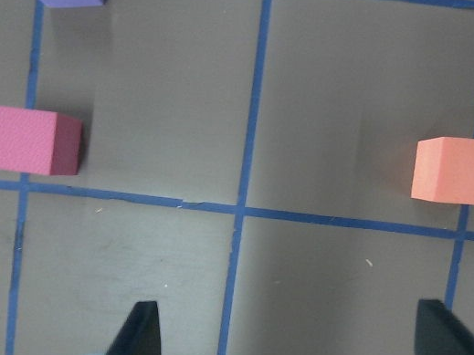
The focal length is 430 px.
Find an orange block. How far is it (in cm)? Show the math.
Position in the image: (458, 170)
Endpoints: (456, 202), (461, 138)
Size in the image = √((461 − 456)² + (202 − 138)²) = 64 px
Actual size ≈ 6.0 cm
Depth = focal length × actual size / size in the image = 430 × 6.0 / 64 = 40.3 cm
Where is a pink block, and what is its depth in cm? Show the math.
Position in the image: (32, 140)
Endpoints: (32, 172), (39, 110)
Size in the image = √((39 − 32)² + (172 − 110)²) = 62 px
Actual size ≈ 5.9 cm
Depth = focal length × actual size / size in the image = 430 × 5.9 / 62 = 40.9 cm
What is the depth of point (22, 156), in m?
0.405
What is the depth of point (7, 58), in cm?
45.5
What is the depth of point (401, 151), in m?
0.456
